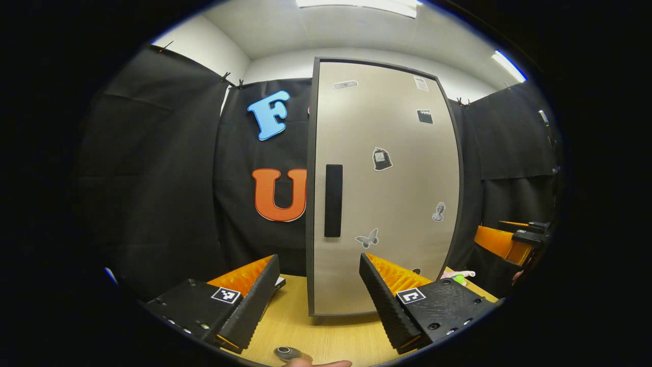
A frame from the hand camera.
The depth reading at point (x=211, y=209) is 28 inches.
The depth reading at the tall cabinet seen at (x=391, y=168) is 12 inches.
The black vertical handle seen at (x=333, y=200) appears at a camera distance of 12 inches.
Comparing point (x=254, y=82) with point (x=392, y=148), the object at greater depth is point (x=254, y=82).
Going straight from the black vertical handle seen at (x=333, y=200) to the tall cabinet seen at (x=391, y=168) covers 5 inches.
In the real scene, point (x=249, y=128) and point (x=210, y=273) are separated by 38 inches, point to point.
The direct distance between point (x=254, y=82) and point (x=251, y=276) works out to 51 inches.
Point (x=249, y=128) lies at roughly 32 inches from the camera.
